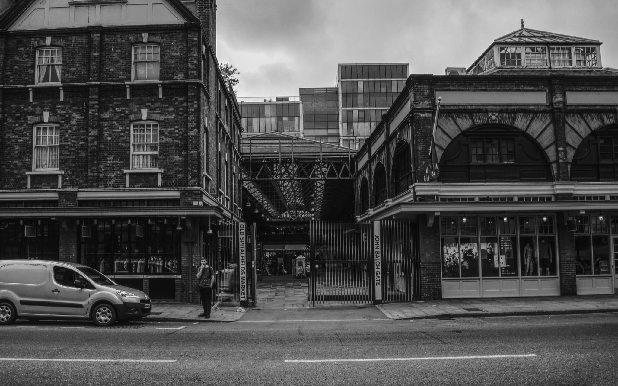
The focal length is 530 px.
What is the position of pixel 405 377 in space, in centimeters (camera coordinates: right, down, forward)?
(136, 259, 740)

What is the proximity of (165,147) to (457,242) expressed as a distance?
37.2 feet

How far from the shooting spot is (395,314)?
16.3m

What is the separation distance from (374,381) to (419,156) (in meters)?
12.7

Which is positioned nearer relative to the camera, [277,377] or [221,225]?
[277,377]

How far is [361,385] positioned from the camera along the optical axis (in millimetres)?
7059

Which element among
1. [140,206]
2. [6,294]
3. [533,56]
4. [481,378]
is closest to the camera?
[481,378]

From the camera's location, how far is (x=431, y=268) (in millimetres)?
18828

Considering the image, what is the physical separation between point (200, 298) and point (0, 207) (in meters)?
8.75

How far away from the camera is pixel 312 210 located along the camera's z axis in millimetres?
62531

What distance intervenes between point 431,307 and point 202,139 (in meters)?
10.5

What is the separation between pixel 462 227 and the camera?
19.4m

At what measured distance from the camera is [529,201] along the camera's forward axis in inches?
730

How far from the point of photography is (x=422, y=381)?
23.5ft

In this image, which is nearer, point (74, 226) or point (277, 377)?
point (277, 377)

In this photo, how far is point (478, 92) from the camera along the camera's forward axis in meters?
19.5

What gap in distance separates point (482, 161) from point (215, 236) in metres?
11.0

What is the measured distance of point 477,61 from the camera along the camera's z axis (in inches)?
1160

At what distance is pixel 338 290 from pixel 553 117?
1038 cm

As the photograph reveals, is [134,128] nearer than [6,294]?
No

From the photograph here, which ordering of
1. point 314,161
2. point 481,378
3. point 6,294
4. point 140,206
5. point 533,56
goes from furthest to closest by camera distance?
point 314,161, point 533,56, point 140,206, point 6,294, point 481,378

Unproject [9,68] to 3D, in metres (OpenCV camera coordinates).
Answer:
(-11.53, -4.80, 20.31)

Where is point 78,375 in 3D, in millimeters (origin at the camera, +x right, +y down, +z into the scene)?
(-3341, 2638, 7633)
